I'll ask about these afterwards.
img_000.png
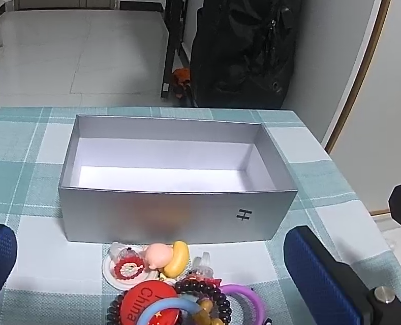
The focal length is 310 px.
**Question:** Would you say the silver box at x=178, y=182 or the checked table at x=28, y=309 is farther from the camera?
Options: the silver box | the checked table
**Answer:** the silver box

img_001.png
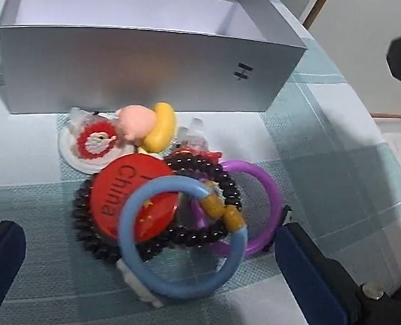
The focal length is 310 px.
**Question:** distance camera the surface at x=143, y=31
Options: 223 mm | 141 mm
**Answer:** 141 mm

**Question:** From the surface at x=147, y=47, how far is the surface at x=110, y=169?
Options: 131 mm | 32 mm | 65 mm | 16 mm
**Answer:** 65 mm

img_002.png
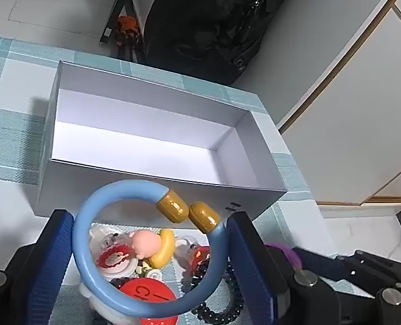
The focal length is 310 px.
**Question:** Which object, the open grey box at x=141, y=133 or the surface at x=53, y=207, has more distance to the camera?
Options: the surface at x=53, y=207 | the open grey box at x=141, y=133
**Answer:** the open grey box at x=141, y=133

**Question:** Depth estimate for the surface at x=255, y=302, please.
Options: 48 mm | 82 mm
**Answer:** 82 mm

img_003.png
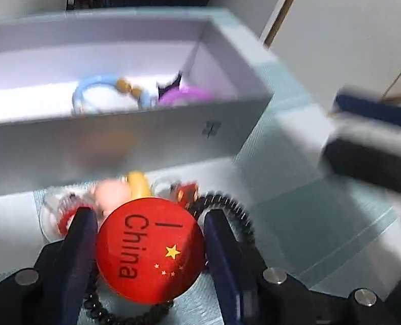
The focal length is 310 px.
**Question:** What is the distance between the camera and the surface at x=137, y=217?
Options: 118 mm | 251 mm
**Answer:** 118 mm

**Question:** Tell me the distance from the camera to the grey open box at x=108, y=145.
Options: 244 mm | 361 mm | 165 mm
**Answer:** 165 mm

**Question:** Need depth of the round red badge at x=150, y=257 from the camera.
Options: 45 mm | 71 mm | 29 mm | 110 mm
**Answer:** 110 mm

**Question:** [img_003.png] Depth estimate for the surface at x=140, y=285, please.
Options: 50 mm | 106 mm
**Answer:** 106 mm

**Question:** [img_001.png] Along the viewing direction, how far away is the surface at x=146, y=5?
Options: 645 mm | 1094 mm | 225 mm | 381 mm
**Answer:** 225 mm

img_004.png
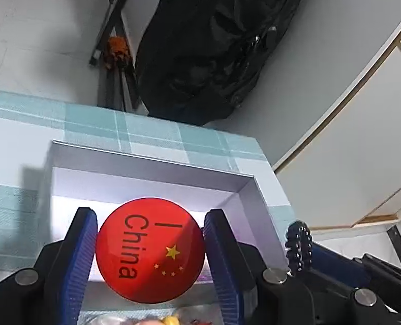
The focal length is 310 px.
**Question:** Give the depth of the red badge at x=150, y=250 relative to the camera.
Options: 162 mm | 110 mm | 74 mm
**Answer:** 110 mm

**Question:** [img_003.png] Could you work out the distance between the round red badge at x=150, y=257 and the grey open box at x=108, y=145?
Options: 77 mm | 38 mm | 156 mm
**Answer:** 77 mm

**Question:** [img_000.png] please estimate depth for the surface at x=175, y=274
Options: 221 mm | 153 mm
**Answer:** 221 mm

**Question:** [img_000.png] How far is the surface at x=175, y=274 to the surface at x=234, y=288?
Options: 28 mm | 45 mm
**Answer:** 45 mm

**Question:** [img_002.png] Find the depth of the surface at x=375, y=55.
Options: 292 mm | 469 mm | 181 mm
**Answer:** 469 mm

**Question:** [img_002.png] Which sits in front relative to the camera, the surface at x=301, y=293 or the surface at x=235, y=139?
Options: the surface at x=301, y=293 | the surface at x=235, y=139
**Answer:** the surface at x=301, y=293

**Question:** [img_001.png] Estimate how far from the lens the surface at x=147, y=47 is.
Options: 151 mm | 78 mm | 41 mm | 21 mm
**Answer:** 151 mm

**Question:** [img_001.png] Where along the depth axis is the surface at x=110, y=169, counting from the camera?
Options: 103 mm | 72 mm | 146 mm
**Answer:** 146 mm

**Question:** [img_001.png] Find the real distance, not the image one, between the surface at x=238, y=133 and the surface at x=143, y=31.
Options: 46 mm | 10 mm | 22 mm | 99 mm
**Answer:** 99 mm

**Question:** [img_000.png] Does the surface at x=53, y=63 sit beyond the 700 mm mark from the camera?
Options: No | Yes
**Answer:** Yes

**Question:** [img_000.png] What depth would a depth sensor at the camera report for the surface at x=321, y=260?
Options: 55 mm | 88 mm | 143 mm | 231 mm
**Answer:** 88 mm

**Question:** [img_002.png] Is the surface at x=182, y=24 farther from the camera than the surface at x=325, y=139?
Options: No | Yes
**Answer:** No

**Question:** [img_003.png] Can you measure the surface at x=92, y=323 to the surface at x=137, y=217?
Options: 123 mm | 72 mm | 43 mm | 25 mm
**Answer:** 72 mm

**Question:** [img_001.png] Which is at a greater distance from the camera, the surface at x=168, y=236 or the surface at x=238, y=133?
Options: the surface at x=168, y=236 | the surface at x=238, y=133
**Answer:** the surface at x=238, y=133

